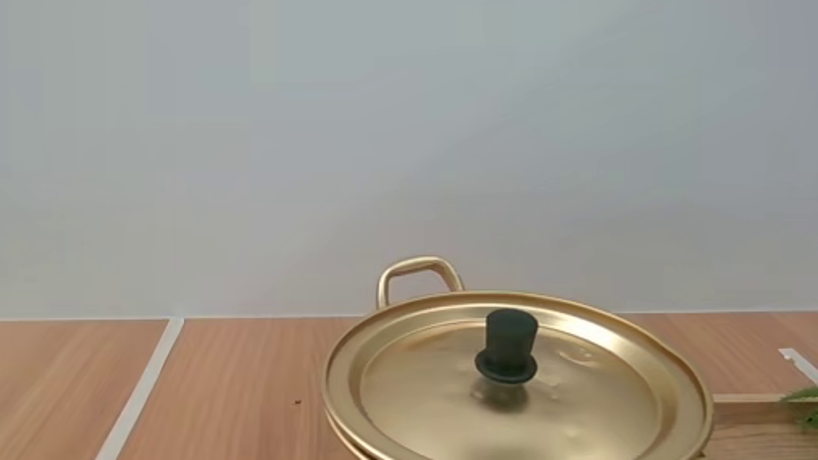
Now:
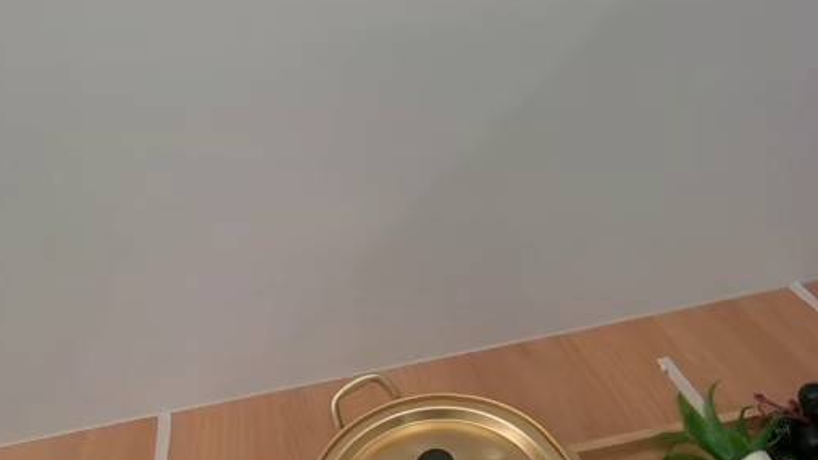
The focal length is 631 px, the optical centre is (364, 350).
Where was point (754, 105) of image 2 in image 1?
out of view
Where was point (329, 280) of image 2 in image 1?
[400, 177]
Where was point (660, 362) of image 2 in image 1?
[783, 351]
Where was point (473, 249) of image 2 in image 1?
[572, 172]
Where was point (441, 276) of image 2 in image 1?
[528, 202]
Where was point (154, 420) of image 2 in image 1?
[164, 322]
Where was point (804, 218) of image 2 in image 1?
out of view
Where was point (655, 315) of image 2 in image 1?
[773, 312]
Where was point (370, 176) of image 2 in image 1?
[471, 47]
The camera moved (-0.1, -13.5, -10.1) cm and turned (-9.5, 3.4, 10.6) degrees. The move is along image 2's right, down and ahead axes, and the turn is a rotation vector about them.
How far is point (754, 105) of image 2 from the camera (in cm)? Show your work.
In image 1: out of view, so can't triangulate
Depth by eye: about 47.5 cm
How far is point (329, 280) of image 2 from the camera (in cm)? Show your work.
In image 1: (400, 177)
Lens distortion: small
With the camera's turn undone = (400, 177) rotated by (9.5, -3.4, -10.6) degrees = (319, 58)
Disparity in y = 58 - 280 = -222 px
Pixels from centre = 58 - 350 = -292 px
Depth = (focal length * move down - pixels from centre * move ahead) / disparity = (631 * (-13.5) - (-292) * (-10.1)) / (-222) = (-8518.5 - 2949.2) / (-222) = -11467.7 / (-222) = 51.7 cm
